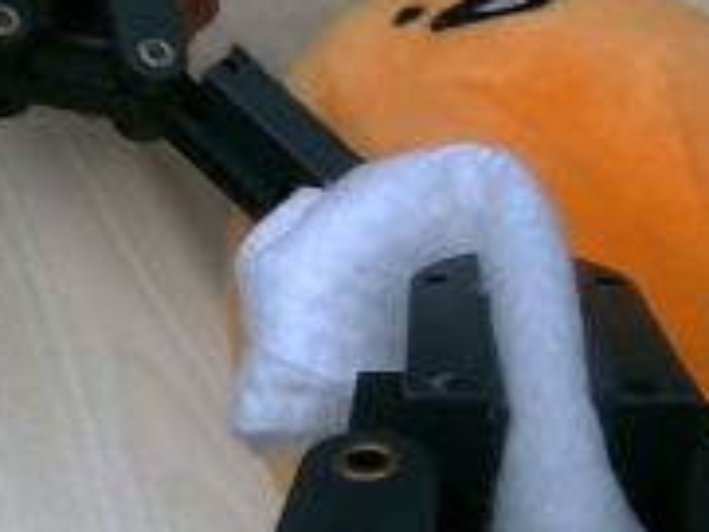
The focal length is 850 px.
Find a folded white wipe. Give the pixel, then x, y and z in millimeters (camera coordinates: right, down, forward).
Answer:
[542,342], at (19, 8, 84)

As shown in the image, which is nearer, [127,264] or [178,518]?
[178,518]

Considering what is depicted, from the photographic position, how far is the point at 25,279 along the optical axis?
24.1 cm

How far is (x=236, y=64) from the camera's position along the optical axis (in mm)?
140

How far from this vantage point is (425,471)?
6.7 cm

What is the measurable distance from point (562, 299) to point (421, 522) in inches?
1.39

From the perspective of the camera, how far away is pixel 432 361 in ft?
0.259

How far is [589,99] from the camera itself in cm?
12.6

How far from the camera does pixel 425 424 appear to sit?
7.4 centimetres

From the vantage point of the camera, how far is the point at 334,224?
10.6cm

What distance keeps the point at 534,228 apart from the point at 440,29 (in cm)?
5.8

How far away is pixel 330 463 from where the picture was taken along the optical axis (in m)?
0.069

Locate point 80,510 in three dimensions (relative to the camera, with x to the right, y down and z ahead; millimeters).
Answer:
(-62, 55, 199)

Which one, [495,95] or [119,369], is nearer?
[495,95]

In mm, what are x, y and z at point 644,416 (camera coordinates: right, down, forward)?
(25, 13, 72)

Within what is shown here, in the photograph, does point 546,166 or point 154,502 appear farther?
point 154,502

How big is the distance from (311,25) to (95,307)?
12.6cm

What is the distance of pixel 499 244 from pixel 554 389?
0.070ft
